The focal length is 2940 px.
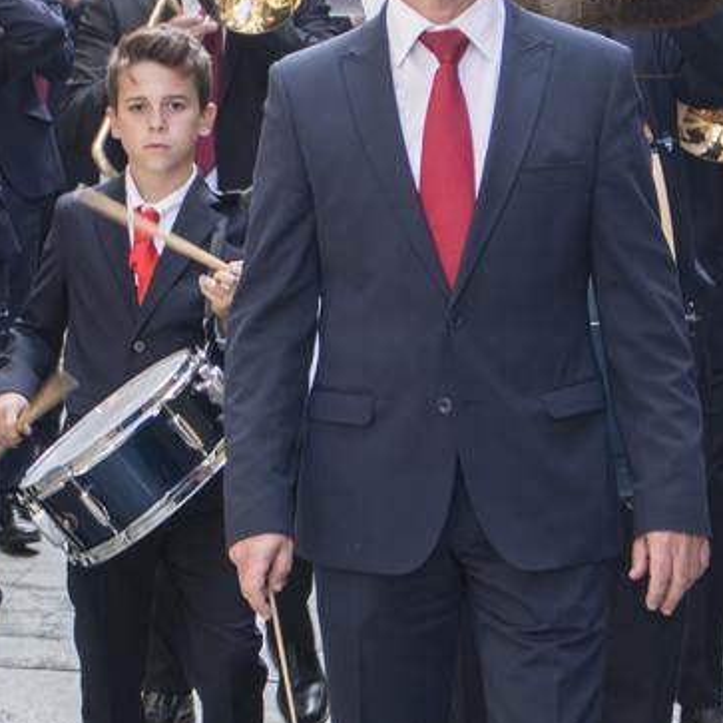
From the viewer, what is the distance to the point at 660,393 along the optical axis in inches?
166

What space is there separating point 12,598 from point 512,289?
14.2 ft

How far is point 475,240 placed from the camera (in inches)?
162

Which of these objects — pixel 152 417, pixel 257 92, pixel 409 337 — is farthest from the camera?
pixel 257 92

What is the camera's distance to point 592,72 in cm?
422

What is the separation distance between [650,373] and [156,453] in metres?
1.17

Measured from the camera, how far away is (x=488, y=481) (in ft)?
13.5

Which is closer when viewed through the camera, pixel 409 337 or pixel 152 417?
pixel 409 337

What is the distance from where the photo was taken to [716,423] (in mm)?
6416

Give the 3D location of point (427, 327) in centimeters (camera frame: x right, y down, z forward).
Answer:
(9, -5, 412)

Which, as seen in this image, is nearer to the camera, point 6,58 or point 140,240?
point 140,240

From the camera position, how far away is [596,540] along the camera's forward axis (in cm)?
418

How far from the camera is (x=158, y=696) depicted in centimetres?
669

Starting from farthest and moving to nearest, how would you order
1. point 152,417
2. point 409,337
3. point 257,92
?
point 257,92, point 152,417, point 409,337

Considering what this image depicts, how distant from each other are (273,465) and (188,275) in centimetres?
144

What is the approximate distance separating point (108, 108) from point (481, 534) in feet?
7.35

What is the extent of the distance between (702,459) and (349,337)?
21.1 inches

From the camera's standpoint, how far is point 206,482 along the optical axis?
17.0 ft

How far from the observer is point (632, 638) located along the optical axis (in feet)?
17.4

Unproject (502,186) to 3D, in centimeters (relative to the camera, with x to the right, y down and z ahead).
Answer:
(20, -25, 413)

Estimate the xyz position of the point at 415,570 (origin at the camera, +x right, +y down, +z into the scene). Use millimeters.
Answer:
(75, 294, 4143)

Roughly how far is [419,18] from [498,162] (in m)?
0.26

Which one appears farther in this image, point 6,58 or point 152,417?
point 6,58
